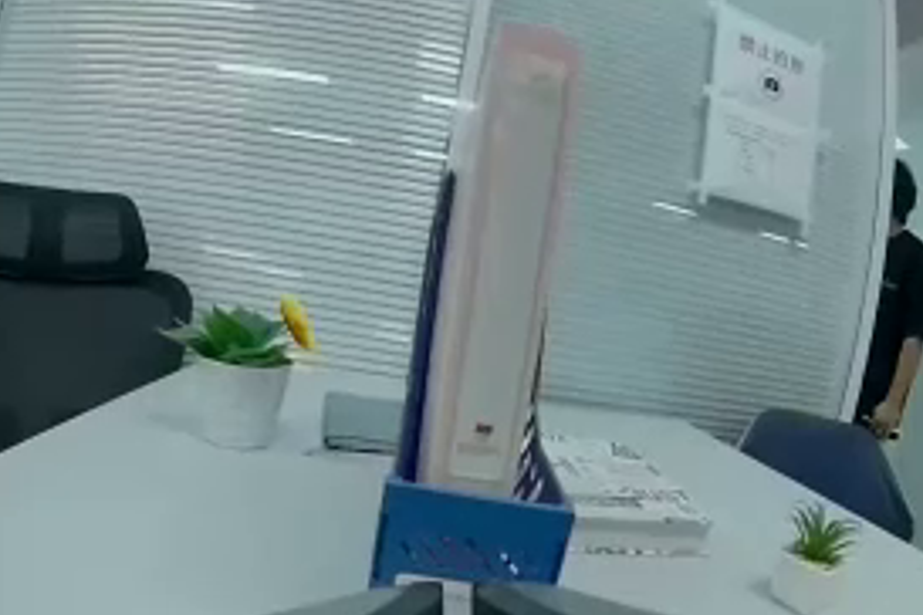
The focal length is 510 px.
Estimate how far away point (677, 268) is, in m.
1.041
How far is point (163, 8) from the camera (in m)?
0.842
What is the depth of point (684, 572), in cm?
39.7
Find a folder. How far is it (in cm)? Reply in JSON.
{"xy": [518, 207], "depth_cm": 19.4}
